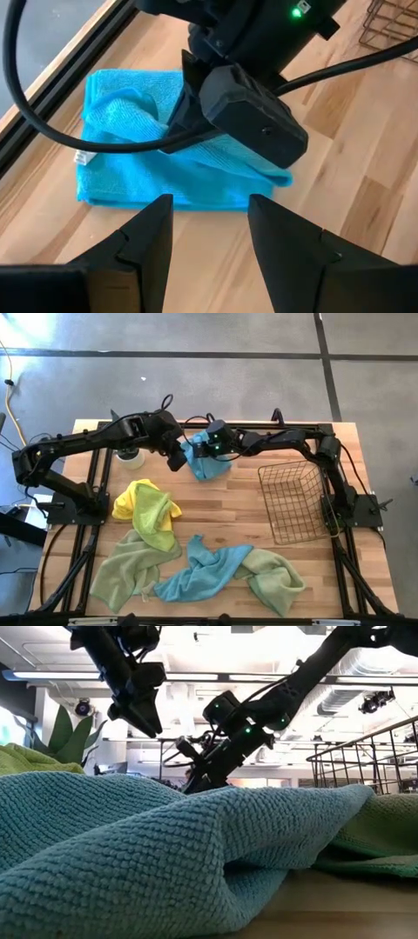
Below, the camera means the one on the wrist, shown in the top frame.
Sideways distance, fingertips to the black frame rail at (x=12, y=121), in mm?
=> Left: 181 mm.
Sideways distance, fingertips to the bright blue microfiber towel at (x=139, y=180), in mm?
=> Left: 57 mm.
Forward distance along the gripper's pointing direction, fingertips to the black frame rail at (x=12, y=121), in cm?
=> 16.8 cm.
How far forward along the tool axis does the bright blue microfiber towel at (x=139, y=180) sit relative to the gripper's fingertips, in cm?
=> 14.5 cm.
